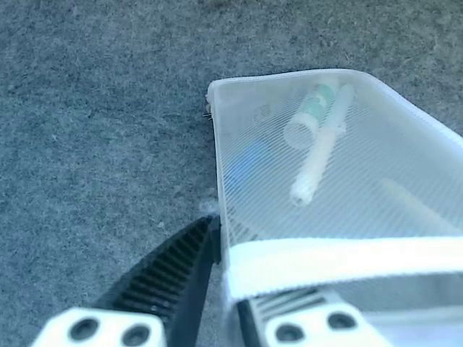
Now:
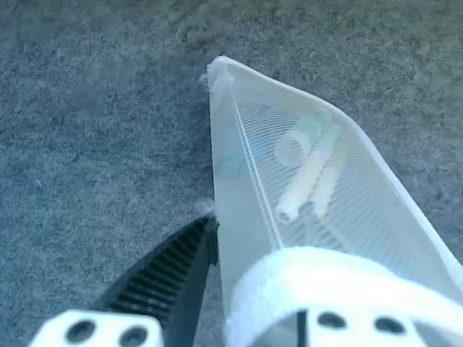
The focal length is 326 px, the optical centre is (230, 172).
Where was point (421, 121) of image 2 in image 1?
[438, 92]
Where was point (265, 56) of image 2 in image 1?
[282, 20]
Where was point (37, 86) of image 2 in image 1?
[54, 43]
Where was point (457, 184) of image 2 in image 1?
out of view
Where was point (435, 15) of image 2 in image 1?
out of view
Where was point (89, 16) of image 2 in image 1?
out of view
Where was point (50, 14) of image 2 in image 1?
out of view
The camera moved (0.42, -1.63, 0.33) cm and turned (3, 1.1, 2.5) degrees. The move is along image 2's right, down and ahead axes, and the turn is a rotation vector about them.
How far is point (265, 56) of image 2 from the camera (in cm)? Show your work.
Same point in image 1: (282, 20)
Lens distortion: small
With the camera's turn undone = (282, 20) rotated by (-3, -1.1, -2.5) degrees = (268, 39)
Shift in y = 39 - 56 = -17 px
Pixels from centre = 39 - 172 = -133 px
Depth = (focal length * move down - pixels from centre * move ahead) / shift = (326 * (-1.63) - (-133) * 0.33) / (-17) = (-531.38 - (-43.89)) / (-17) = -487.49 / (-17) = 28.7 cm
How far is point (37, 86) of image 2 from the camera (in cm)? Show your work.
Same point in image 1: (54, 43)
Lens distortion: small
With the camera's turn undone = (54, 43) rotated by (-3, -1.1, -2.5) degrees = (44, 69)
Shift in y = 69 - 86 = -17 px
Pixels from centre = 69 - 172 = -103 px
Depth = (focal length * move down - pixels from centre * move ahead) / shift = (326 * (-1.63) - (-103) * 0.33) / (-17) = (-531.38 - (-33.99)) / (-17) = -497.39 / (-17) = 29.3 cm
